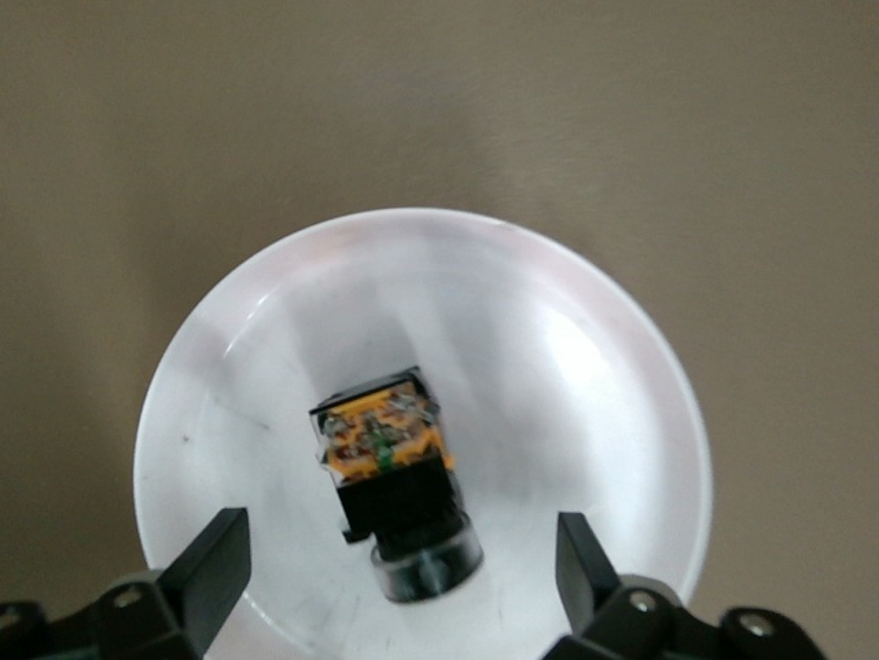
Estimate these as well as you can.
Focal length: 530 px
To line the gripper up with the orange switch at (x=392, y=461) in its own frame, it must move 2 cm up.
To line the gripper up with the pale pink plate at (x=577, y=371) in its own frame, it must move 5 cm up.
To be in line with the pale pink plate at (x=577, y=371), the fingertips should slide 5 cm to the right.
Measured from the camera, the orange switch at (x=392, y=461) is 16 cm away.
